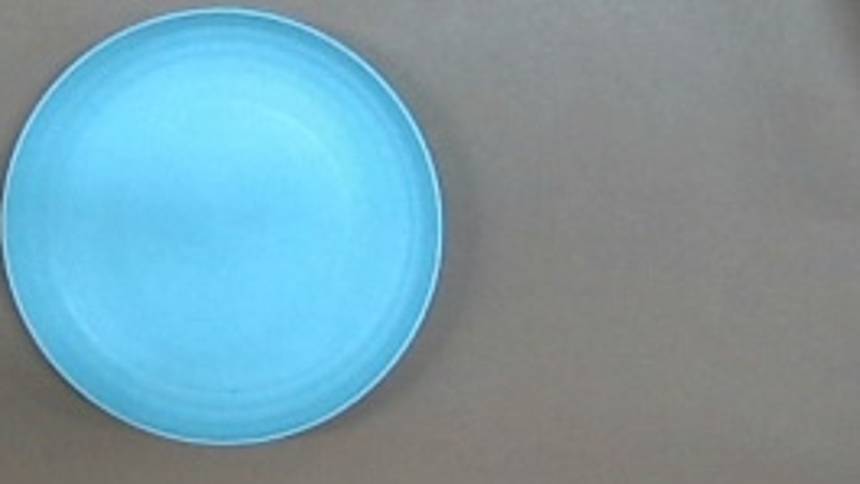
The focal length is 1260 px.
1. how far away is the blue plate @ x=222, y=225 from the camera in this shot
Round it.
about 59 centimeters
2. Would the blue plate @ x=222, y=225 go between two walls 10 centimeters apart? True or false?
false
